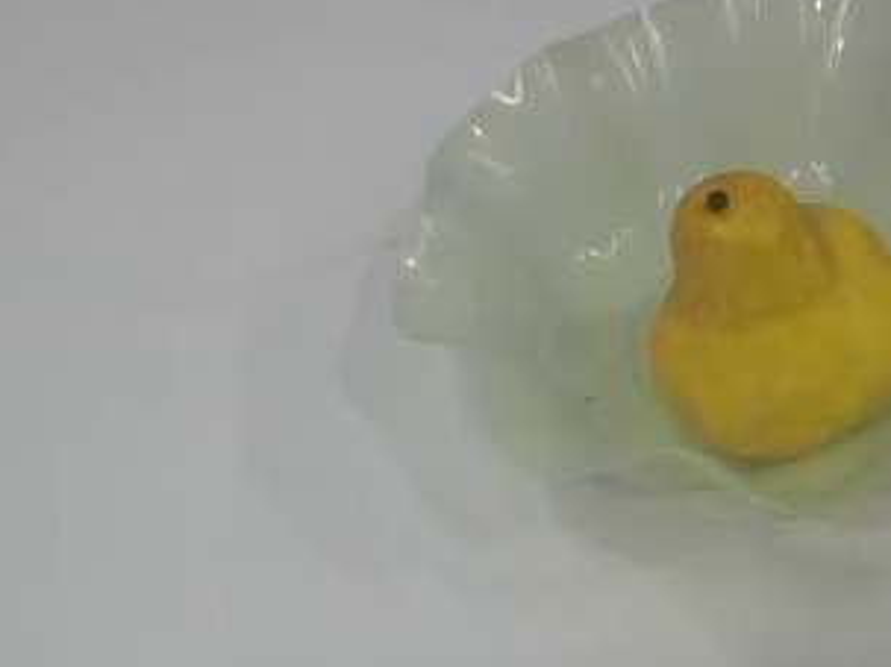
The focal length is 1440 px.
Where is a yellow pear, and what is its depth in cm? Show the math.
Location: (786, 318)
Edges: (761, 458), (810, 204)
Apparent size = √((810 - 761)² + (458 - 204)²) = 259 px
Real size ≈ 7.0 cm
Depth = focal length × real size / apparent size = 1440 × 7.0 / 259 = 38.9 cm
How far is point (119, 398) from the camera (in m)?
0.49
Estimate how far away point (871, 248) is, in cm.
39.5
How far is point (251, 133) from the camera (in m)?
0.57
